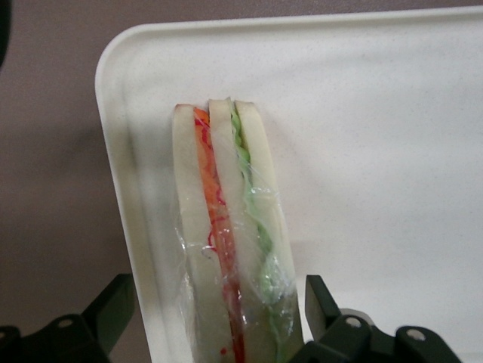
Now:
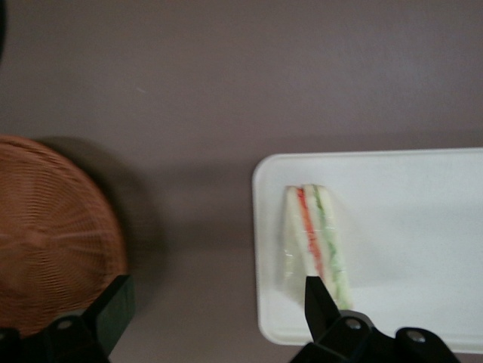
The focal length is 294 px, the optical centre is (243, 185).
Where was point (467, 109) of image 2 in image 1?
out of view
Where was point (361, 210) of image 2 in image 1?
[326, 154]
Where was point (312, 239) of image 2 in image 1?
[221, 218]
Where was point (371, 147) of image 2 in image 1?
[352, 10]
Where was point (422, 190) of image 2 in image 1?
[447, 110]
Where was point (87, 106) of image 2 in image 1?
out of view
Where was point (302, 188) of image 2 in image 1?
[206, 108]
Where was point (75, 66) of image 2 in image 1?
out of view
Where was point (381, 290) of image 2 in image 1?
[358, 299]
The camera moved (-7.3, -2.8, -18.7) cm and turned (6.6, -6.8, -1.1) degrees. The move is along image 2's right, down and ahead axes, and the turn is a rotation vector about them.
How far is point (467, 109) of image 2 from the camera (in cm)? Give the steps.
Match in image 1: out of view, so can't triangulate
Estimated depth: about 32.1 cm
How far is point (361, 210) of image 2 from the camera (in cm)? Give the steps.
Match in image 1: (326, 154)
Lens distortion: small
Corrected for the turn = (326, 154) rotated by (-6.6, 6.8, 1.1) degrees = (365, 189)
Disparity in y = 189 - 210 = -21 px
Pixels from centre = 189 - 185 = 4 px
Depth = (focal length * move down - pixels from centre * move ahead) / disparity = (294 * (-2.8) - 4 * (-18.7)) / (-21) = (-823.2 - (-74.8)) / (-21) = -748.4 / (-21) = 35.6 cm
